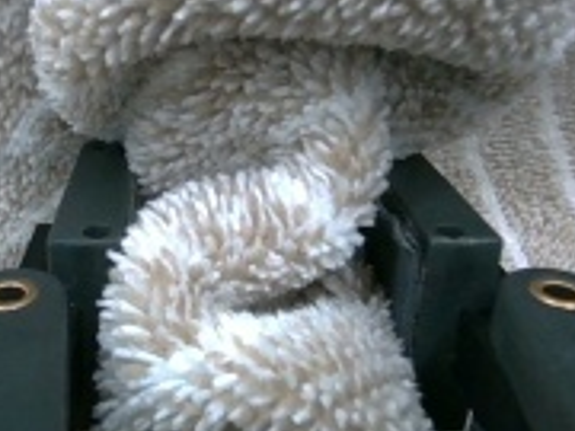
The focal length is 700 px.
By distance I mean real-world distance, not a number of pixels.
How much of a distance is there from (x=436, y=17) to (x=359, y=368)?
0.040 metres

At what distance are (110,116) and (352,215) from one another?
0.033m

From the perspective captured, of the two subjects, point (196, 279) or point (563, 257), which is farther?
point (563, 257)

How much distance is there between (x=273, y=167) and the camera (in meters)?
0.086

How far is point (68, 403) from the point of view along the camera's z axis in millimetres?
58

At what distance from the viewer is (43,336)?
64 mm

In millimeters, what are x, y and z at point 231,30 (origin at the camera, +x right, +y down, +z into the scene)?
(-6, -21, 77)

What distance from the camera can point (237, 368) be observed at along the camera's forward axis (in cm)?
7.1

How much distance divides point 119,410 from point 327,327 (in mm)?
24

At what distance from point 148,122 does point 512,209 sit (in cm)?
7.6

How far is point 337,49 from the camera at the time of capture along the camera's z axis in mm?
84

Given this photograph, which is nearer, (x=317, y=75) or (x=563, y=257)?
(x=317, y=75)

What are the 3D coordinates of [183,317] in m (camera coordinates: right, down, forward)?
(-0.011, 0.011, 0.073)

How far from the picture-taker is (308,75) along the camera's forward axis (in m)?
0.083

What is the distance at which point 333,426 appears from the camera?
0.237 ft

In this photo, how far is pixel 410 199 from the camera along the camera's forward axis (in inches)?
3.44

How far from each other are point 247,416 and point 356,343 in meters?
0.015

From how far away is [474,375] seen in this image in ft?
0.260

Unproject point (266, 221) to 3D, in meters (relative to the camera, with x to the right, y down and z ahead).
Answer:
(-0.003, 0.001, 0.081)

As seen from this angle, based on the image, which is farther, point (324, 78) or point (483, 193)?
point (483, 193)
